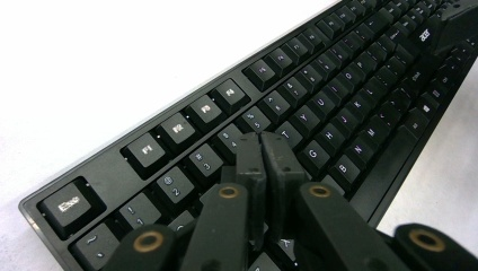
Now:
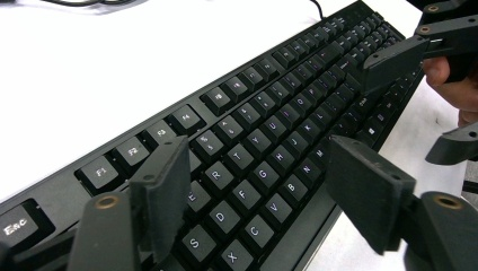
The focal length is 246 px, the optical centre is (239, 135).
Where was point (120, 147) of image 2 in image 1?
[164, 123]
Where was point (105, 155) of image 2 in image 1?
[150, 132]
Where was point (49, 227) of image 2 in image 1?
[100, 205]
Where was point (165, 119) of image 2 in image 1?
[208, 94]
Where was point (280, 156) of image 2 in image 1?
[329, 135]
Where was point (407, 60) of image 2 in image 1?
moved
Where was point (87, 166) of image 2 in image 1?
[133, 144]
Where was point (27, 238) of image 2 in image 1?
[81, 217]
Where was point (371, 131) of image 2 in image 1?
[426, 109]
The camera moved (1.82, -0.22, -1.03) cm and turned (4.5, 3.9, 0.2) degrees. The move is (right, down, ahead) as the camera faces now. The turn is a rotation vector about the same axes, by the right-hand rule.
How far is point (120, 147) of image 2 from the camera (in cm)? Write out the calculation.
In image 1: (164, 123)
Lens distortion: small
Without the rotation = (164, 123) rotated by (-4.5, -3.9, -0.2) degrees = (145, 143)
Shift in x = 145 - 120 = 25 px
Pixels from centre = 145 - 239 = -94 px
Depth = (focal length · move right - pixels from centre · move ahead) / shift = (246 · 1.82 - (-94) · (-1.03)) / 25 = (447.72 - 96.82) / 25 = 350.9 / 25 = 14.0 cm
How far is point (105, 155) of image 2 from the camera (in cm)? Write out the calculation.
In image 1: (150, 132)
Lens distortion: small
Without the rotation = (150, 132) rotated by (-4.5, -3.9, -0.2) degrees = (130, 152)
Shift in x = 130 - 105 = 25 px
Pixels from centre = 130 - 239 = -109 px
Depth = (focal length · move right - pixels from centre · move ahead) / shift = (246 · 1.82 - (-109) · (-1.03)) / 25 = (447.72 - 112.27) / 25 = 335.45 / 25 = 13.4 cm
